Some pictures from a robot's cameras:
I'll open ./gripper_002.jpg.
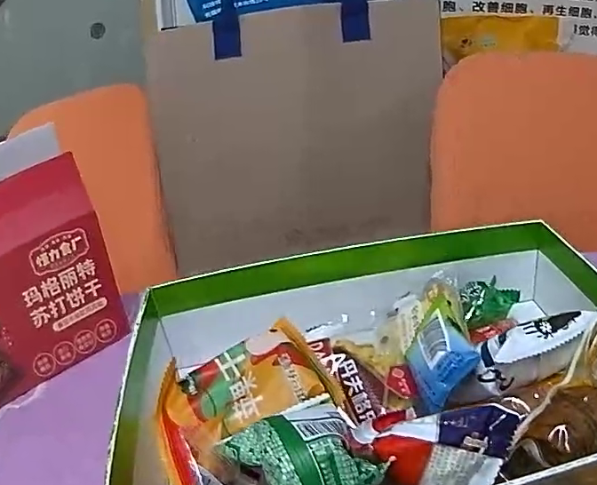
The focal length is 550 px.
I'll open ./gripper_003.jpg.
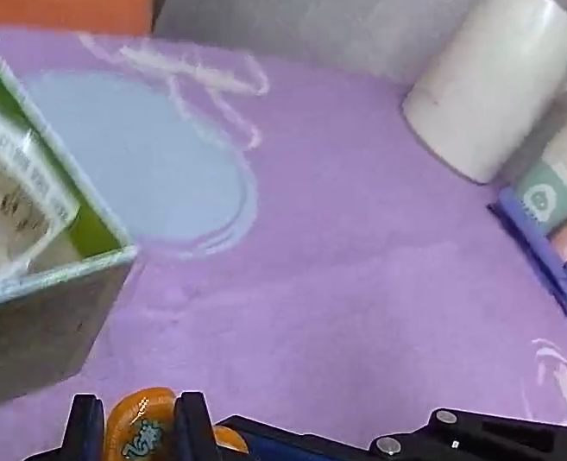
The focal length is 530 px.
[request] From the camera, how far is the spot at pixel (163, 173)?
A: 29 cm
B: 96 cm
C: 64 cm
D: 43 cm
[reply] A
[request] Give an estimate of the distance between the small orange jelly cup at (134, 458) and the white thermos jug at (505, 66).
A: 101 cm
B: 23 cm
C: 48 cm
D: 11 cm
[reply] C
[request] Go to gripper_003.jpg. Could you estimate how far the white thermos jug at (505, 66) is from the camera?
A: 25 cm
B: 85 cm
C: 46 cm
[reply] C
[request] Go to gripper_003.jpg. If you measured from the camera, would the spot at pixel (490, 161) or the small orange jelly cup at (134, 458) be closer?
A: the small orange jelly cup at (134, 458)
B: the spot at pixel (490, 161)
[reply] A
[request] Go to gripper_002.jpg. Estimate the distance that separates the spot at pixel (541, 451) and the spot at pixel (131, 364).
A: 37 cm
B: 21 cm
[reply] B
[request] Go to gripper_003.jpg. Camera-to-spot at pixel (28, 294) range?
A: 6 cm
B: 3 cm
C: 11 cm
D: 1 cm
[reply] C
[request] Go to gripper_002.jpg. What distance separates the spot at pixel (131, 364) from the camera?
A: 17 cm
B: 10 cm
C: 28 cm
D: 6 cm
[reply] C
